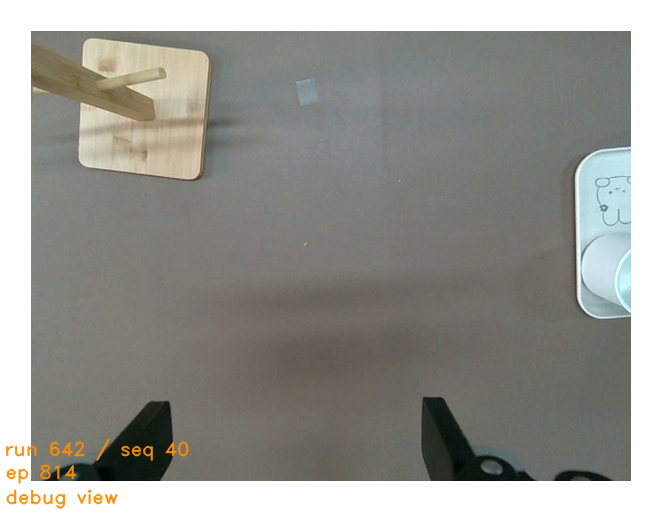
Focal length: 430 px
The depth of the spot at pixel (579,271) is 55.7 centimetres.
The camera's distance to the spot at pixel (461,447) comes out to 11.7 centimetres.
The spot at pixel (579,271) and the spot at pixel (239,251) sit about 44.8 centimetres from each other.
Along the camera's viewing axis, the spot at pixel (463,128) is 53.6 centimetres out.
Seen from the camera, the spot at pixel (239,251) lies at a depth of 56.5 centimetres.
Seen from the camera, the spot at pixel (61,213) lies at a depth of 56.3 centimetres.
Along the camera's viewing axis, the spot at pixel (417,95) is 53.1 centimetres out.
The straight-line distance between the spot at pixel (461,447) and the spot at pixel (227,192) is 48.9 centimetres.
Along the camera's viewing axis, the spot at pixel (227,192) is 55.4 centimetres out.
